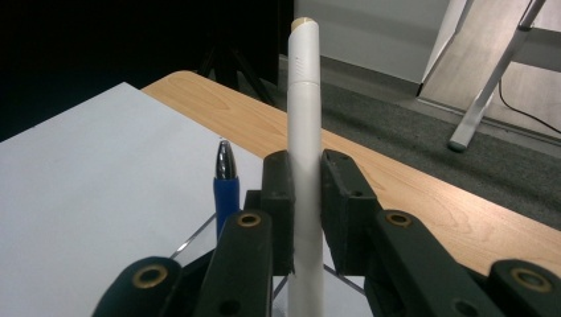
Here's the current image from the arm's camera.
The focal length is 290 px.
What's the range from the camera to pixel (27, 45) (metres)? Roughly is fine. 0.76 m
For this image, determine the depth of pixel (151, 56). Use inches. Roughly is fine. 44 in
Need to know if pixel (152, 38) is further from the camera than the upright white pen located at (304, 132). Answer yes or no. yes
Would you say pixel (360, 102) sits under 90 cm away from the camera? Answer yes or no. no
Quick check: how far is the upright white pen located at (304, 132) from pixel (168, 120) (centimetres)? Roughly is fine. 30 cm
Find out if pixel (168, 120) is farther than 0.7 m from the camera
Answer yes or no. no
